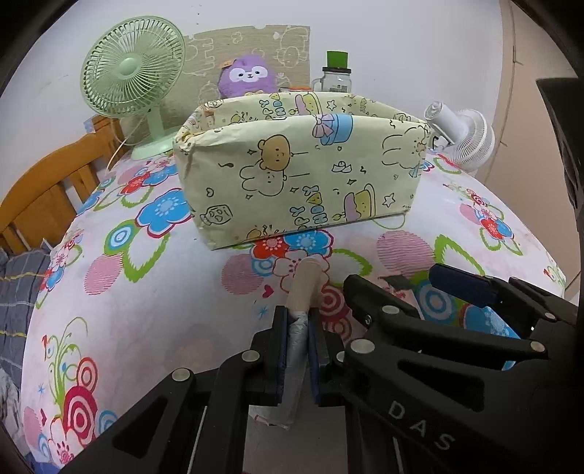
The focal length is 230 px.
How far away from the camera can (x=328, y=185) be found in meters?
0.16

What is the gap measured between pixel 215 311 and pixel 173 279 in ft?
0.17

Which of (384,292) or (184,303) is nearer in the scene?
(384,292)

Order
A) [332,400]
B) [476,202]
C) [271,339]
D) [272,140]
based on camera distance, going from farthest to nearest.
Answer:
[476,202], [272,140], [271,339], [332,400]

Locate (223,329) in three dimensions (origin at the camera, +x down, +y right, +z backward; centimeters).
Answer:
(4.8, -4.5, -13.3)

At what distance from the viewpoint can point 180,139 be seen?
104 mm

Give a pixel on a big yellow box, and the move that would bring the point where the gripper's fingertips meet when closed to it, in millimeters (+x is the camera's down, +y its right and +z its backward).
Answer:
(299, 168), offset (-91, 4, -7)

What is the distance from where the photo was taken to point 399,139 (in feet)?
0.46

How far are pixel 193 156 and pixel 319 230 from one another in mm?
120

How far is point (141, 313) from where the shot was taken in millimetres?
138

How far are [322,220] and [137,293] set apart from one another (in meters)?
0.17

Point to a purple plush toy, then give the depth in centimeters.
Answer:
[248,77], 39.0 centimeters

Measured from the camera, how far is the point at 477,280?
0.11 metres

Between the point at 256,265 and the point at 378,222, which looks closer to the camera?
the point at 256,265

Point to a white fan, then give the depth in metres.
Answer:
(464, 135), 0.532 metres

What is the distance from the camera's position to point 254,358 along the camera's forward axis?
7.6 centimetres

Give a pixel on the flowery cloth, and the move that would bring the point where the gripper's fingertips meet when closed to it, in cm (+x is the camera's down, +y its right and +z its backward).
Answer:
[153,292], offset (-0.5, -11.2, -2.2)

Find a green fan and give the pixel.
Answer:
(133, 82)

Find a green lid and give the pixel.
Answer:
[337,59]

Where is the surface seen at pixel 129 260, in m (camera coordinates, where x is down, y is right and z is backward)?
(0.005, -0.160, -0.175)

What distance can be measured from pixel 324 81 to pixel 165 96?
0.42m

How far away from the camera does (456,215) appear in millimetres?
214

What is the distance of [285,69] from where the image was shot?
468 mm
